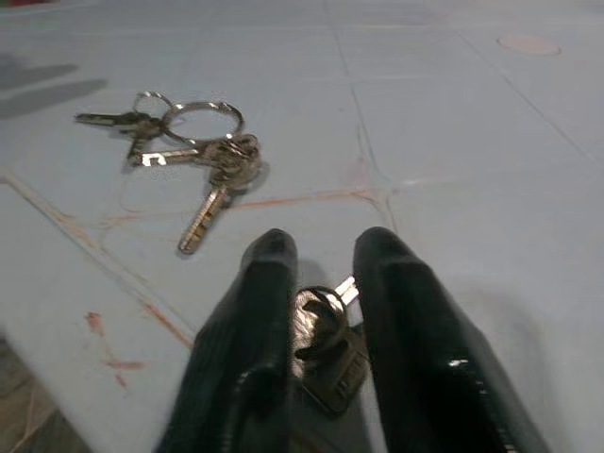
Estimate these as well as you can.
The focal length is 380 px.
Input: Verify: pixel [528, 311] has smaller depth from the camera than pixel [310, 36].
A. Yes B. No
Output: A
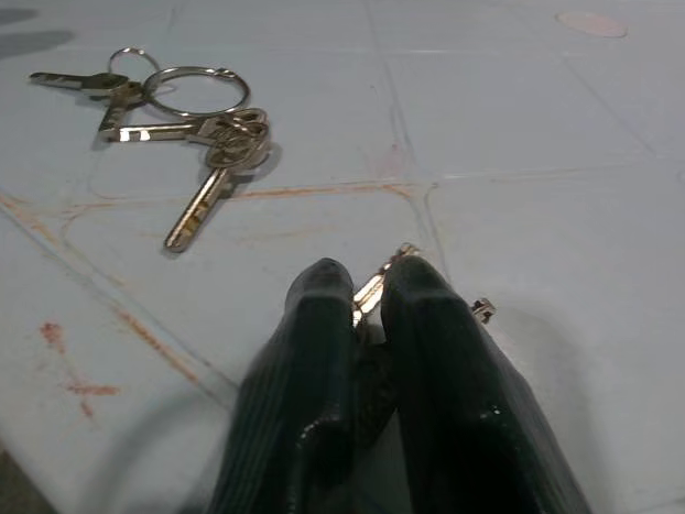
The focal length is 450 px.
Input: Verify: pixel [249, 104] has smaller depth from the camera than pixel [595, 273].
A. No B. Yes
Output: A
